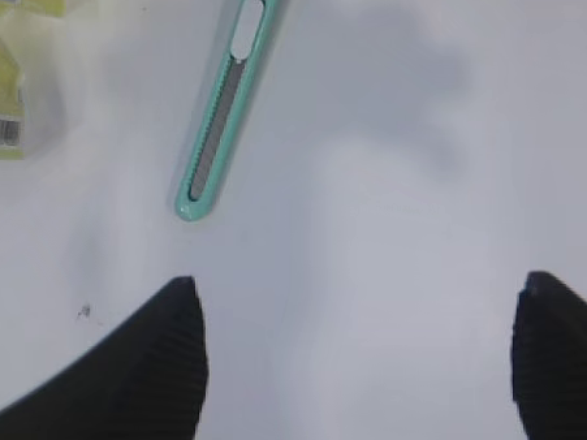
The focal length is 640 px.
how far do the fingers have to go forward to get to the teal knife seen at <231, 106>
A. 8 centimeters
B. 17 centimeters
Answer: B
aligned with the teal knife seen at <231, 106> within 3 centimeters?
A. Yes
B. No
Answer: B
